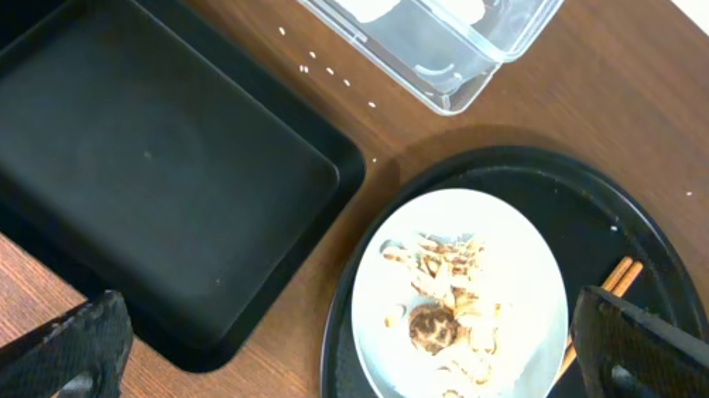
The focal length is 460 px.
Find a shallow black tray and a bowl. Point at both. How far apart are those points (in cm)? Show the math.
Shallow black tray: pixel (110, 134), depth: about 33.0 cm
Bowl: pixel (462, 215), depth: about 37.6 cm
Offset in the image plane: about 27.2 cm
Depth offset = 37.6 - 33.0 = 4.6 cm
Straight-line distance = sqrt(offset in the image plane^2 + depth offset^2) = sqrt(27.2^2 + 4.6^2) = 27.6 cm
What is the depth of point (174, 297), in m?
0.316
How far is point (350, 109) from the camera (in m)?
0.391
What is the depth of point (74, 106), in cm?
32.7
